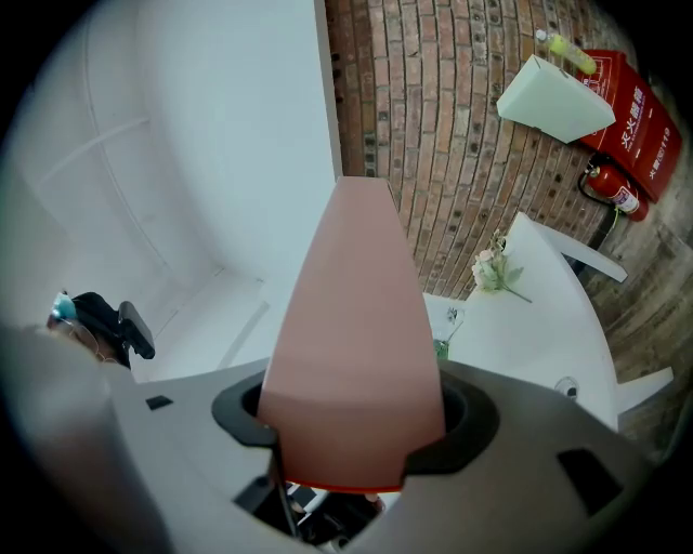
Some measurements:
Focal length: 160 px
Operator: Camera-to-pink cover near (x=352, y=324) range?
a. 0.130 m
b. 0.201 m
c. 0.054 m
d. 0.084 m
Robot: d
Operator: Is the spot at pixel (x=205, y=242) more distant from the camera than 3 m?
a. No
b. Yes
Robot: a
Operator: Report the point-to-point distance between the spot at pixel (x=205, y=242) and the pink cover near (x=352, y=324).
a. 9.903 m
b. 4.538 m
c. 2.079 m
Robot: c
